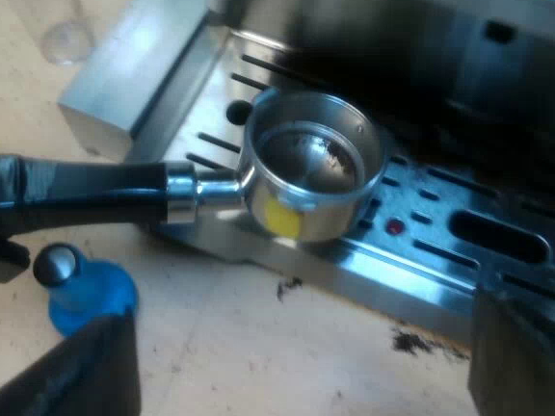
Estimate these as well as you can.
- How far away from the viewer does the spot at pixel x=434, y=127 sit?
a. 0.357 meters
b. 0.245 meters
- a.
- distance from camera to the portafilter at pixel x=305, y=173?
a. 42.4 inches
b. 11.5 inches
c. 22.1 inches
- b.
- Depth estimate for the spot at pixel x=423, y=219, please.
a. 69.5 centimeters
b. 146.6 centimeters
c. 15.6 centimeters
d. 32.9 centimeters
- d.
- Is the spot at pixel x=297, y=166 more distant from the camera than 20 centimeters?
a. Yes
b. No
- a.
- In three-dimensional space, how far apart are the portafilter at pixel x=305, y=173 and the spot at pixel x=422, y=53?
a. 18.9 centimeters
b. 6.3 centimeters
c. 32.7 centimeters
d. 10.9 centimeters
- d.
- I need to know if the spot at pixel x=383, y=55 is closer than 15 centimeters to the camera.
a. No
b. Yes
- a.
